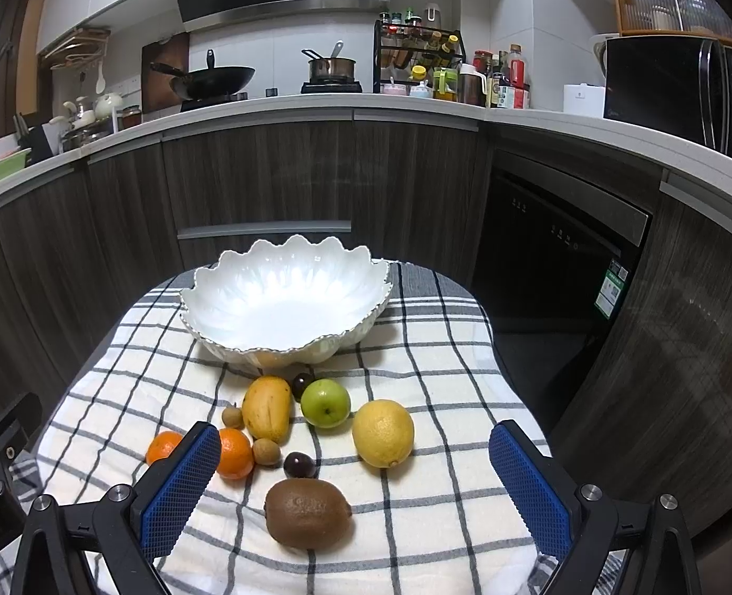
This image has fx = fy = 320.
Operator: is the kiwi @ column 307, row 513 more distant from the lens than the bowl @ column 224, row 294
Robot: No.
Operator: is the checked cloth @ column 429, row 533 more distant from the lens than the green apple @ column 325, row 403
Robot: No.
Operator: is the mango @ column 267, row 407 more distant from the lens than the lemon @ column 382, row 433
Robot: Yes.
Operator: is the point at column 259, row 543 more distant from the lens than the point at column 356, row 184
Robot: No.
Operator: is the point at column 326, row 329 more distant from the lens than the point at column 168, row 422
Robot: Yes.
Operator: is the point at column 415, row 509 more distant from the lens than the point at column 83, row 398
Robot: No.
Operator: Is the point at column 271, row 195 less than 170 centimetres out from the lens?
Robot: Yes.
